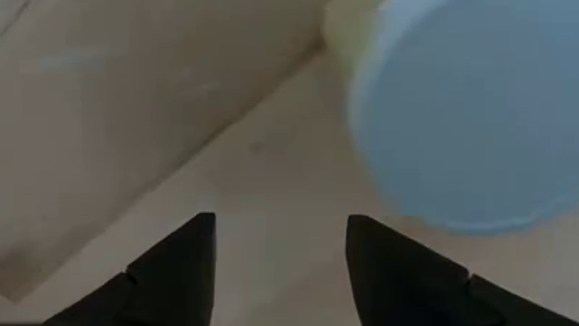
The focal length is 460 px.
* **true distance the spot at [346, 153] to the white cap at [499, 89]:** 0.069 m
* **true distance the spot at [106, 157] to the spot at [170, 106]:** 0.022 m
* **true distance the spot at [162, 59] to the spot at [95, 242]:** 0.056 m
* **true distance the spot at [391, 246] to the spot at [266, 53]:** 0.051 m
